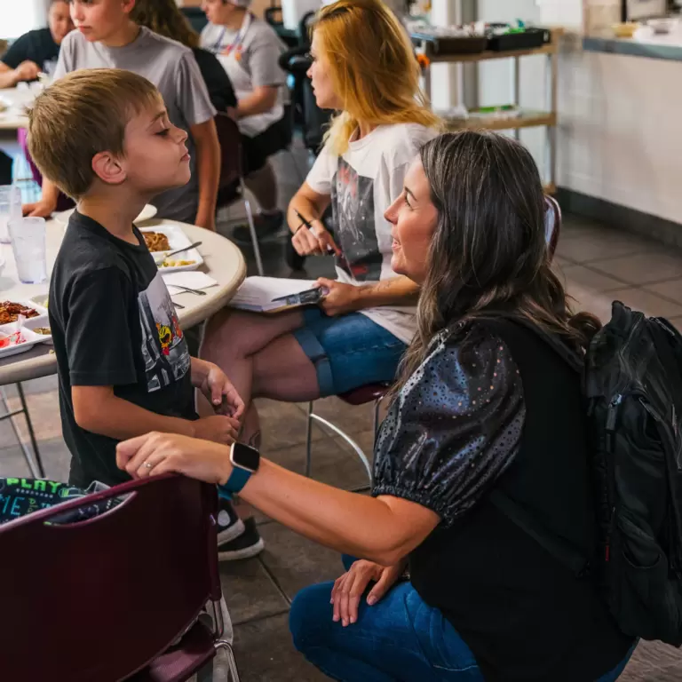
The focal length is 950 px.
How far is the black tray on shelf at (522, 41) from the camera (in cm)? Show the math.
Edge pixels: (486, 42), (550, 36)
Actual span ≈ 34.5 cm
Span in the image = √((550 - 486)² + (42 - 36)²) = 64 px
Distance = focal length × actual span / span in the image = 950 × 34.5 / 64 = 512.1 cm
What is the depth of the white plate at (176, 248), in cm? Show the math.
Edge pixels: (140, 229), (202, 265)
Actual span ≈ 17.7 cm
Span in the image = √((202 - 140)² + (265 - 229)²) = 72 px
Distance = focal length × actual span / span in the image = 950 × 17.7 / 72 = 233.5 cm
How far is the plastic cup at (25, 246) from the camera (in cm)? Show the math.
Edge pixels: (26, 217), (28, 284)
Actual span ≈ 14.8 cm
Span in the image = √((28 - 26)² + (284 - 217)²) = 67 px
Distance = focal length × actual span / span in the image = 950 × 14.8 / 67 = 209.9 cm
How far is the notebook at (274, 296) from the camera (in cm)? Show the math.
Edge pixels: (235, 293), (320, 299)
Actual span ≈ 20.0 cm
Span in the image = √((320 - 235)² + (299 - 293)²) = 85 px
Distance = focal length × actual span / span in the image = 950 × 20.0 / 85 = 223.5 cm
